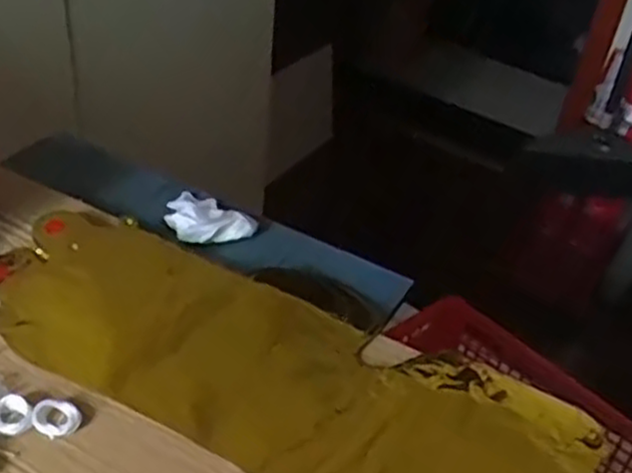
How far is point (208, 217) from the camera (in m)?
0.663
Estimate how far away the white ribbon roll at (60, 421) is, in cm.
48.5
